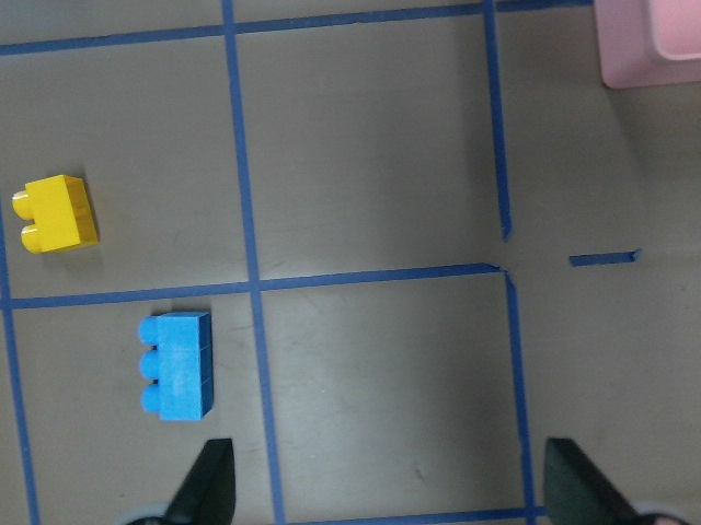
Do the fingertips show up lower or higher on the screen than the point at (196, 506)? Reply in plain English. The fingertips are higher in the photo.
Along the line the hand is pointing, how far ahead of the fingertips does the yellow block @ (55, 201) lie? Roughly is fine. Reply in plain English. The fingertips would come level with the yellow block @ (55, 201) after a forward move of 30cm.
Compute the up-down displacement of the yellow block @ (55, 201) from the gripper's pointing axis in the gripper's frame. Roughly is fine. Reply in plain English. In the gripper's frame, the yellow block @ (55, 201)'s up/down displacement from the approach line is 8cm up.
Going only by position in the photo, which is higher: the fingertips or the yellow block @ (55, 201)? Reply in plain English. The yellow block @ (55, 201) is higher in the photo.
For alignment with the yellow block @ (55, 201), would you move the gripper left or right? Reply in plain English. Aligning the TCP with the yellow block @ (55, 201) requires a shift to the left.
